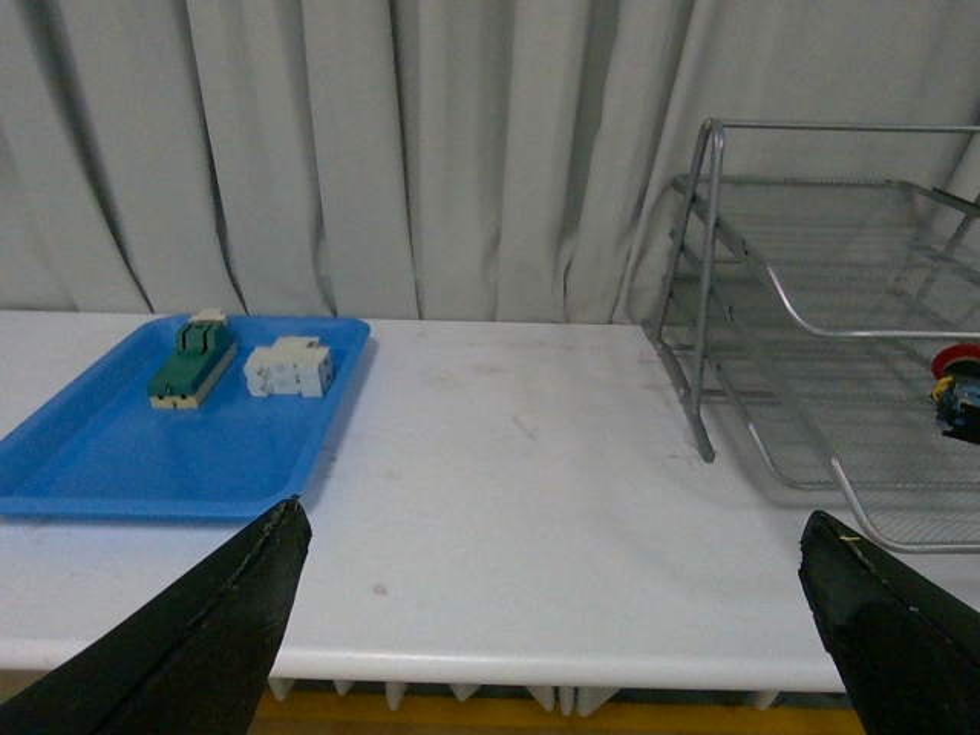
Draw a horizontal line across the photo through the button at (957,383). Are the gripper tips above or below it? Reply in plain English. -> In the photo, the gripper tips are below the button at (957,383).
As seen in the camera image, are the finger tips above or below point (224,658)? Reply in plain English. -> The finger tips appear above point (224,658) in the camera image.
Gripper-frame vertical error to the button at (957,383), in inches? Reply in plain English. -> The up/down move of the end effector in its own frame that lines it up with the button at (957,383) is 5.5 inches down.
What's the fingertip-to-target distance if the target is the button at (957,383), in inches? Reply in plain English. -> The gap from the gripper tips to the button at (957,383) is around 17.2 inches.
